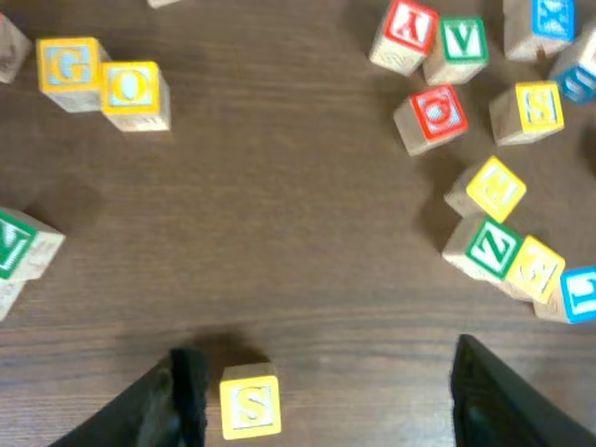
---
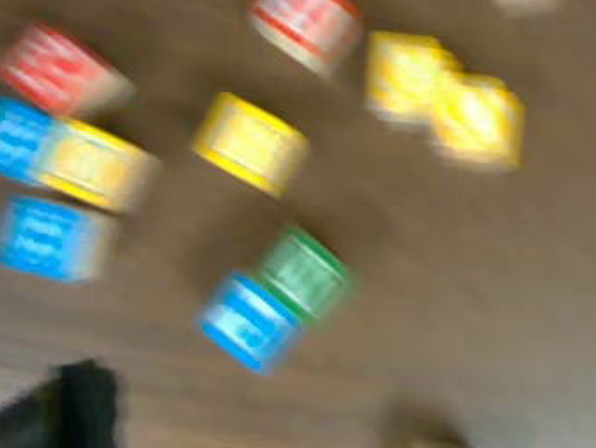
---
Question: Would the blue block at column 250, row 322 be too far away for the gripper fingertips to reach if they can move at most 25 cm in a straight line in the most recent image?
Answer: No.

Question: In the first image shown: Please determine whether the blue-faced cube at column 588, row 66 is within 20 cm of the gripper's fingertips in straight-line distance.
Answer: No.

